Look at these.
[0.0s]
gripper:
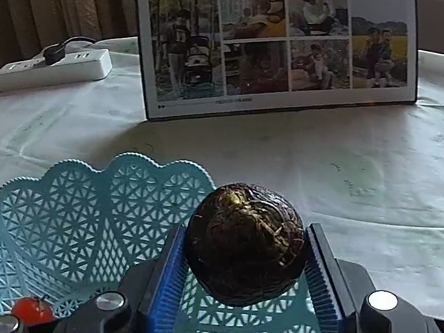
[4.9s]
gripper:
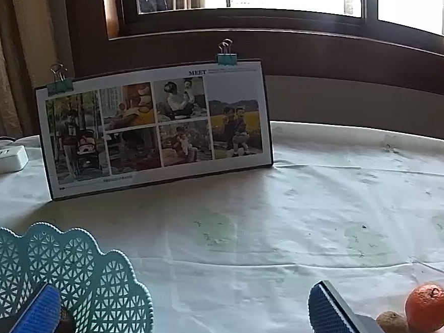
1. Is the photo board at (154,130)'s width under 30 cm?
Yes.
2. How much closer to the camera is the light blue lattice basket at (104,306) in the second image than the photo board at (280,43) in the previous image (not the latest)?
14.3 cm.
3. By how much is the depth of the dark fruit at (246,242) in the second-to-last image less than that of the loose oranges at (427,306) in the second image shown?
5.8 cm.
